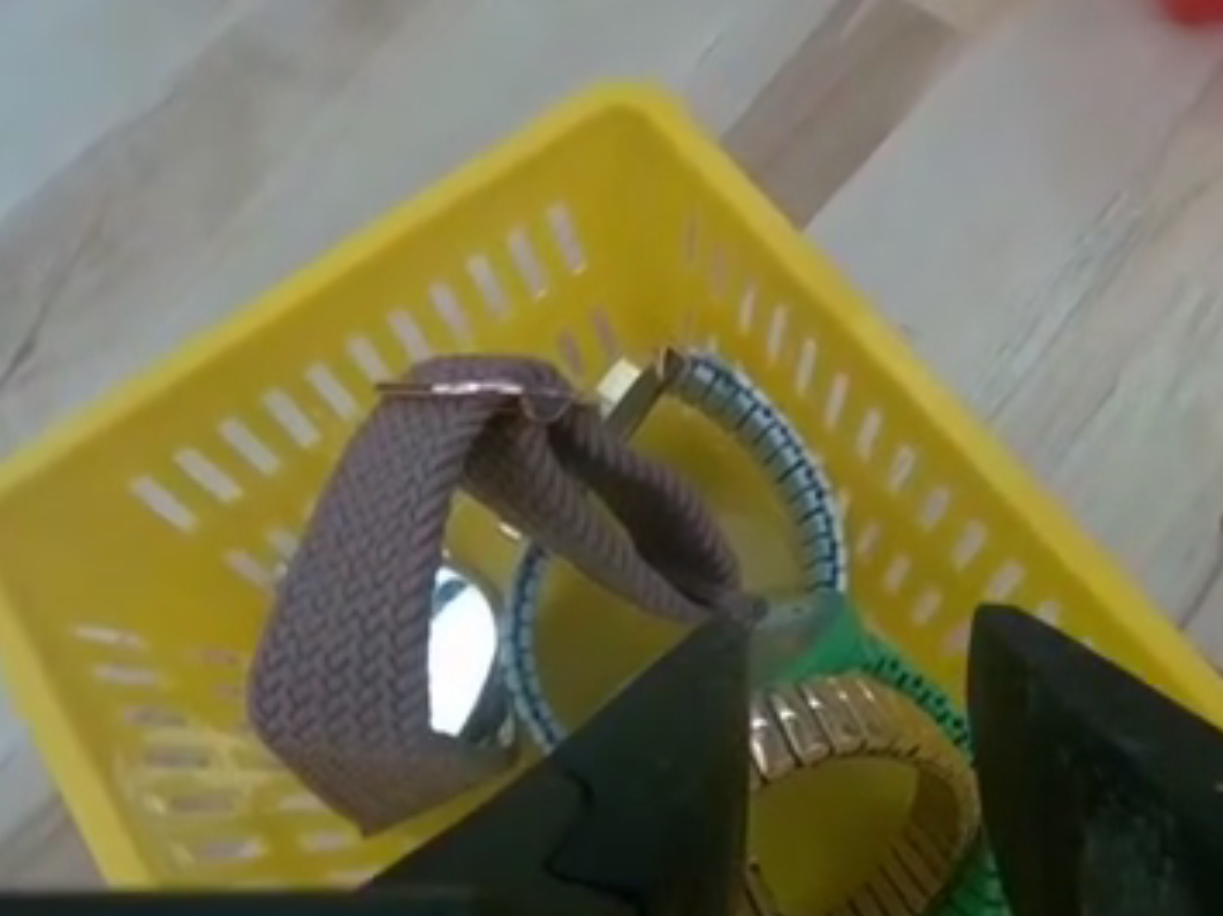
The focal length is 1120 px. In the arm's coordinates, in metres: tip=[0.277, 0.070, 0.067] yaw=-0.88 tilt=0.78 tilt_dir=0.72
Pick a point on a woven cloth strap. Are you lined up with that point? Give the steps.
Woven cloth strap: at (399, 568)
Spot straight below the gripper: (862, 701)
Offset right in the image ≈ -0.051 m
Offset up in the image ≈ 0.012 m
Image right, in the arm's axes = (cos(yaw), sin(yaw)) = (cos(-0.88), sin(-0.88)) = (0.637, -0.771)
Image up, in the arm's axes = (-sin(yaw), cos(yaw)) = (0.771, 0.637)
Move = offset right × image right + offset up × image up = -0.051 × (0.637, -0.771) + 0.012 × (0.771, 0.637) = (-0.023, 0.047) m
New position = tip + move = (0.277, 0.070) + (-0.023, 0.047) = (0.254, 0.117) m
Distance to move = √((-0.023)² + 0.047²) = 0.052 m
Lined up (within 0.02 m)? 0.052 ≥ 0.02, so no
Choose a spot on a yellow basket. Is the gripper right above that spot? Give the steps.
Yellow basket: at (177, 534)
Spot straight below the gripper: (862, 701)
Offset right in the image ≈ -0.099 m
Offset up in the image ≈ 0.031 m
Image right, in the arm's axes = (cos(yaw), sin(yaw)) = (cos(-0.88), sin(-0.88)) = (0.637, -0.771)
Image up, in the arm's axes = (-sin(yaw), cos(yaw)) = (0.771, 0.637)
Move = offset right × image right + offset up × image up = -0.099 × (0.637, -0.771) + 0.031 × (0.771, 0.637) = (-0.039, 0.096) m
New position = tip + move = (0.277, 0.070) + (-0.039, 0.096) = (0.238, 0.166) m
Distance to move = √((-0.039)² + 0.096²) = 0.104 m
Lined up (within 0.02 m)? 0.104 ≥ 0.02, so no
